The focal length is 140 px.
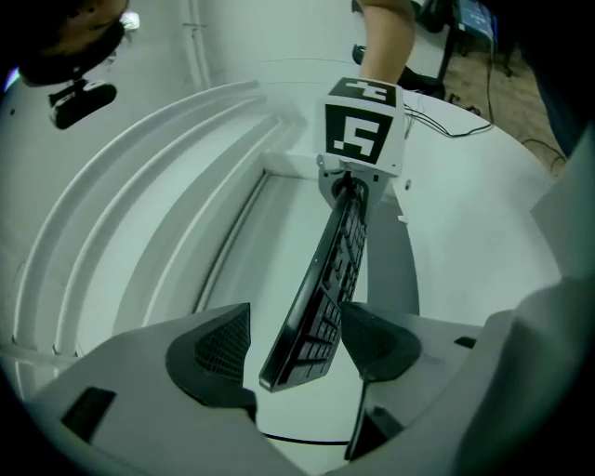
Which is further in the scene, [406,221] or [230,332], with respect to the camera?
[406,221]

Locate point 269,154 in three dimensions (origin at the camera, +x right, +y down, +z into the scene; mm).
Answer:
(-235, -697, 1073)

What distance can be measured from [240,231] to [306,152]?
0.77 meters

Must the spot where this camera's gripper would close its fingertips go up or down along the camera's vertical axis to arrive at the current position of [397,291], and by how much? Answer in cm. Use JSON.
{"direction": "down", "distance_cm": 18.3}

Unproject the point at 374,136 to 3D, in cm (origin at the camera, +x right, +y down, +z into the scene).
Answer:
(6.1, -8.1, 8.9)

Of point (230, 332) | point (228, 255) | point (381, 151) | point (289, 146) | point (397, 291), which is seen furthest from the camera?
point (289, 146)

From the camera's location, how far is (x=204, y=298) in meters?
0.68

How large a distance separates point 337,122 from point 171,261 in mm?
792

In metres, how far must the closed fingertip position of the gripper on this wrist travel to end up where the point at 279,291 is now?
0.67

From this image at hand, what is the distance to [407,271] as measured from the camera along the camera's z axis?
21.27 inches

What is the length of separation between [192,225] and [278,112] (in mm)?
1575

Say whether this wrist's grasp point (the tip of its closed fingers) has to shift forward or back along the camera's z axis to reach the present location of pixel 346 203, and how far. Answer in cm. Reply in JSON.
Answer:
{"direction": "forward", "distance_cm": 5.9}

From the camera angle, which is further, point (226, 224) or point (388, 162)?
point (226, 224)

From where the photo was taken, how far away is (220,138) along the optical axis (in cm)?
85.9

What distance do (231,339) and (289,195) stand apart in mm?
1081

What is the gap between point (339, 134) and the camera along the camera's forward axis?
103mm

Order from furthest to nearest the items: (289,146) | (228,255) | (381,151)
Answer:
1. (289,146)
2. (228,255)
3. (381,151)

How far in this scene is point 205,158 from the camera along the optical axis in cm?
74.0

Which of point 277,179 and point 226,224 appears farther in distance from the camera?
point 277,179

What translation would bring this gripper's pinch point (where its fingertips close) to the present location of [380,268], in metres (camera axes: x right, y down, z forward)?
(0.374, 0.088, 0.469)

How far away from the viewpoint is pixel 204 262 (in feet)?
2.39

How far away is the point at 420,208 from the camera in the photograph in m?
0.56

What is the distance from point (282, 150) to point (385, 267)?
1.10 meters

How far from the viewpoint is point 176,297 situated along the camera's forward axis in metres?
0.54

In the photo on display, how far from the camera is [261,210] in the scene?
3.301ft

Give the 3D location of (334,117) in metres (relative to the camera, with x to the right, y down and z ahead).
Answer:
(0.030, -0.097, 0.092)

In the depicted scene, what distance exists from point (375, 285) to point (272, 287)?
0.51 m
